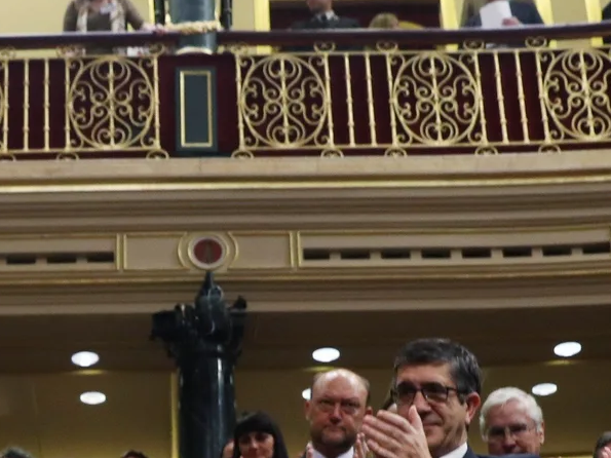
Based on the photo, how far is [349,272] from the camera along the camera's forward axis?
6.88m

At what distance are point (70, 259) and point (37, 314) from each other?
0.31 m

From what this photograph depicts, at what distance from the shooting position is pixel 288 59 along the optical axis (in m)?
7.27

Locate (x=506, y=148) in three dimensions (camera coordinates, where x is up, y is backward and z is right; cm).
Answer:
(38, -701, 97)

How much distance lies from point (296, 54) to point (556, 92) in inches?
50.6

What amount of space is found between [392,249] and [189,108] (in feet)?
3.90

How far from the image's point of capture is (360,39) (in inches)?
286

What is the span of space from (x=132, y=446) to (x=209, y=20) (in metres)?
3.03

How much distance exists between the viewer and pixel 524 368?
7900 mm

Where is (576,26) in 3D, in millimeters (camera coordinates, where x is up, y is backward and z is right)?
(979, -7118, 1317)

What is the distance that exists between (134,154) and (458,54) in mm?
1666

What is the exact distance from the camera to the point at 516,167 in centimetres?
688

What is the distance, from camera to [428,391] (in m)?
2.81

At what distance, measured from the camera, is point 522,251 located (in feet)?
22.9

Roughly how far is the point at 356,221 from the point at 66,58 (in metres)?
1.63

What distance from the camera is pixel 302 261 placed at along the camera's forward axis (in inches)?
273

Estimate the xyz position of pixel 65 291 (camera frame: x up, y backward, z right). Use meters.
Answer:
(-0.30, -6.91, -1.13)

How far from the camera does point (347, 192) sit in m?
6.88
